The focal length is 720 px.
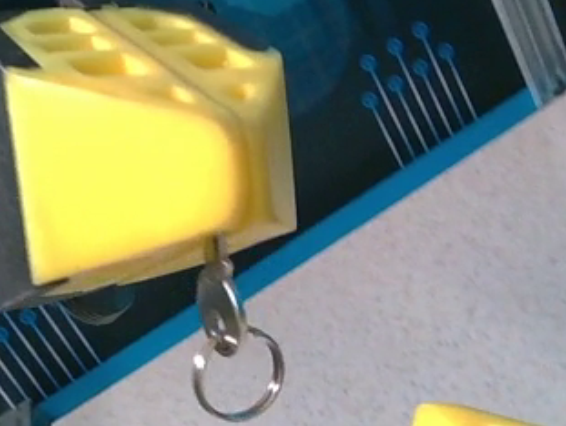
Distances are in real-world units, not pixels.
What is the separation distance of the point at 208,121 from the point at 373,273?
0.63m

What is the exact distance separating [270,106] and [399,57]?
78.0 centimetres

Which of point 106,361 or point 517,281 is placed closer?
point 517,281

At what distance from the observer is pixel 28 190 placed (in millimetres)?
105

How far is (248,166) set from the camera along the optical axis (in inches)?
3.89

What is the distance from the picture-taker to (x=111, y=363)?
803mm

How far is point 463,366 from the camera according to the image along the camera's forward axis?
1.817ft

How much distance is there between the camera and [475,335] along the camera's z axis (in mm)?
577

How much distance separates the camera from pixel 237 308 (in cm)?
11.2

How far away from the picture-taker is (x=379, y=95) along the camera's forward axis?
863 mm

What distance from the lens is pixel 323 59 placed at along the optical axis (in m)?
0.83

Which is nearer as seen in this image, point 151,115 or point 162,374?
point 151,115

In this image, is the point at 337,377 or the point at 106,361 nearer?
the point at 337,377

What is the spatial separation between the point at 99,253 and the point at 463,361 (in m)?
0.49

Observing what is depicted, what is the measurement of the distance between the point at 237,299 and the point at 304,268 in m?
0.67

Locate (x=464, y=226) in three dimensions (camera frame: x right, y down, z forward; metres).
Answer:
(0.169, 0.012, 0.710)

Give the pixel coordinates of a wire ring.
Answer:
(237, 372)

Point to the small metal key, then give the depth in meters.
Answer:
(221,288), 0.112 meters

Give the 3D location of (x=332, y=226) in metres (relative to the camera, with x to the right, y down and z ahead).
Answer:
(0.054, 0.015, 0.847)
